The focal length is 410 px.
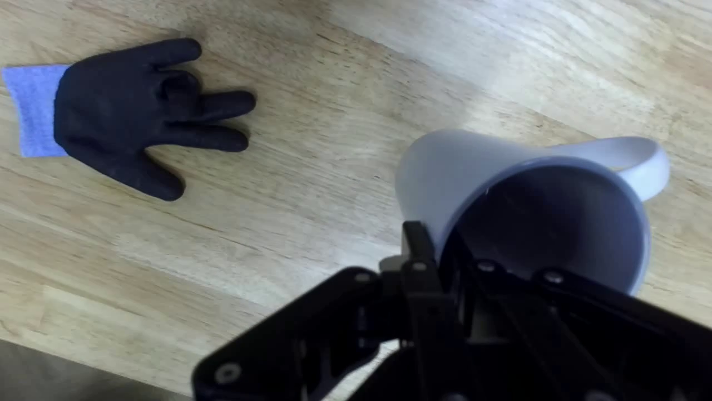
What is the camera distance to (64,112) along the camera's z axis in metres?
0.320

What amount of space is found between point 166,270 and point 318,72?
0.732ft

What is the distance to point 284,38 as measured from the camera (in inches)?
12.79

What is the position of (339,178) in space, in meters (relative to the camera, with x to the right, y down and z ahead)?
(-0.017, -0.021, 0.354)

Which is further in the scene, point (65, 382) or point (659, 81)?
point (65, 382)

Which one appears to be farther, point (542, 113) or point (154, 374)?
point (154, 374)

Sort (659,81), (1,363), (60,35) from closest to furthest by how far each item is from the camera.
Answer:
(60,35), (659,81), (1,363)

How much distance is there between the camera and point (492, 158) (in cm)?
16.6

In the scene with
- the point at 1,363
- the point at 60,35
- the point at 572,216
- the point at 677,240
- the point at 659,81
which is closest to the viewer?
the point at 572,216

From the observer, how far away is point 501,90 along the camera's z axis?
1.114ft

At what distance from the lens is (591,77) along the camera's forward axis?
1.112 ft

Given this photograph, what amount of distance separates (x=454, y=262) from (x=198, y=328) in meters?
0.323

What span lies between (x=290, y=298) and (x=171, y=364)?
5.36 inches

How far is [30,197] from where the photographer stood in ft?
1.151

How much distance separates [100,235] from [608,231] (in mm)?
383

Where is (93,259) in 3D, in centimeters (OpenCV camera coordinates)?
(-23.8, 5.1, 36.6)

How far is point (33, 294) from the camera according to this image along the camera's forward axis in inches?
14.73

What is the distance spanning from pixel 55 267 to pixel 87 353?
90 mm

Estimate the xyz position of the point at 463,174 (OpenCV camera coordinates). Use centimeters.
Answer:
(4.3, -1.2, 16.7)

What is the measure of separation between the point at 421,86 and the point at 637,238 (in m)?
0.214

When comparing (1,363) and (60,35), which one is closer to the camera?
(60,35)

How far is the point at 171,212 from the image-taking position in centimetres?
35.7

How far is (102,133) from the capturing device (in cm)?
32.4
